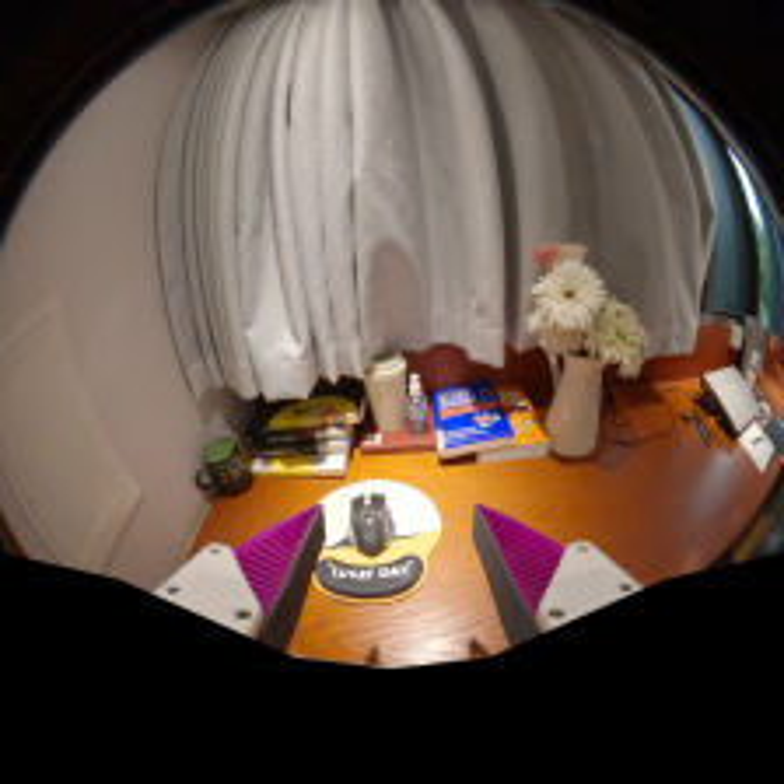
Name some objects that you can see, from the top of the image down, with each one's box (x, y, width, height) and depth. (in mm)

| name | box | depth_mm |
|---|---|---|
| pink flower | [532, 245, 24, 28] | 409 |
| white flower | [528, 259, 78, 73] | 378 |
| white flower | [588, 298, 60, 80] | 374 |
| white flower vase | [546, 354, 56, 104] | 506 |
| clear spray bottle | [406, 374, 21, 60] | 591 |
| blue book | [434, 382, 80, 76] | 613 |
| red book | [360, 406, 78, 49] | 633 |
| yellow black book | [252, 424, 102, 52] | 595 |
| dark green mug | [196, 438, 56, 59] | 521 |
| mouse pad | [312, 480, 129, 122] | 428 |
| black computer mouse | [350, 494, 42, 62] | 449 |

